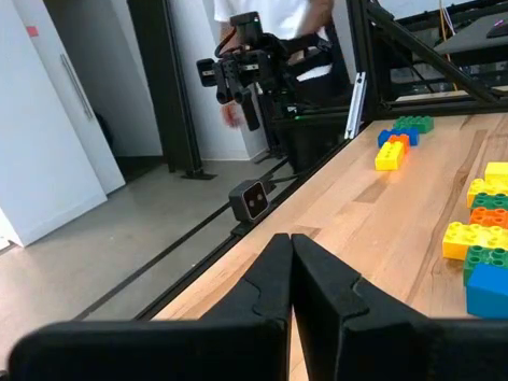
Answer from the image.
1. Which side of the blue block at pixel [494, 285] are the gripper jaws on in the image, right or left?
Left.
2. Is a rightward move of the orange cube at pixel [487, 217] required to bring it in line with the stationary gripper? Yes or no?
No.
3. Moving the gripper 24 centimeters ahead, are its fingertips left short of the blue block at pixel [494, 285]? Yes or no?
No.
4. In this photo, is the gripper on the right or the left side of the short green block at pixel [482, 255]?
Left.
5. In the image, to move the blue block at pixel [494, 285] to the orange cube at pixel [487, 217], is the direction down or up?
Up.
